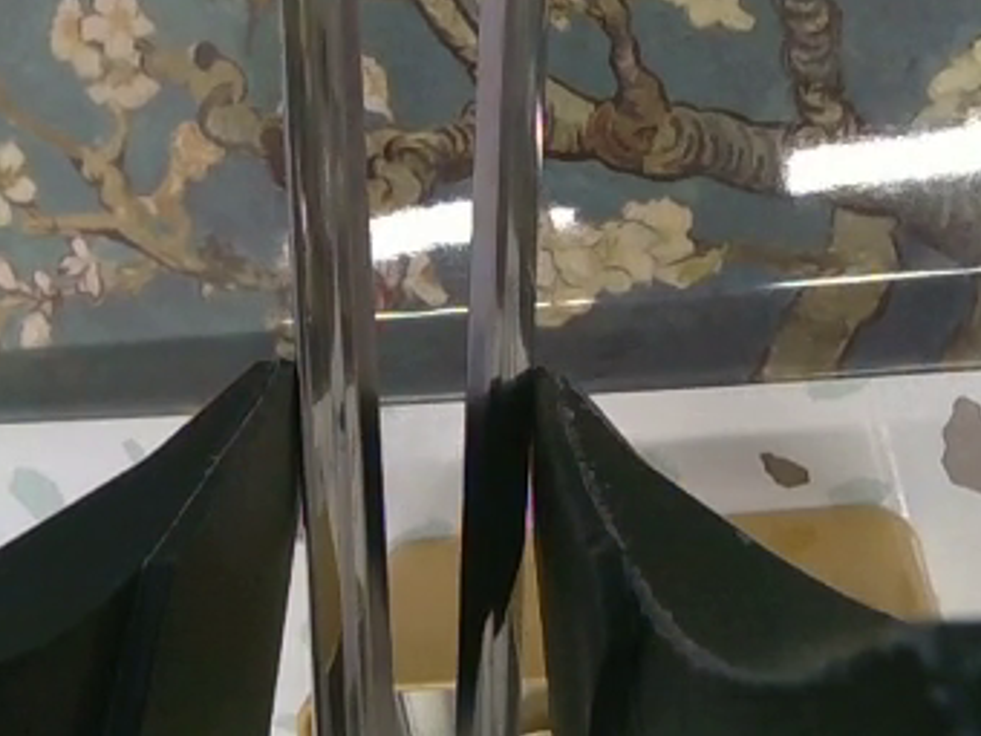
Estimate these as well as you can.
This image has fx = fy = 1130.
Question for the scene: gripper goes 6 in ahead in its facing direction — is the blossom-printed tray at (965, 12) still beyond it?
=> no
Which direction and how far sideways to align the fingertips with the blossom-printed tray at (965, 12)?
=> Roughly 3.6 in right.
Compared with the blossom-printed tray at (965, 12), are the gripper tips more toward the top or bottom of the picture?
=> The gripper tips are nearer the bottom of the picture than the blossom-printed tray at (965, 12).
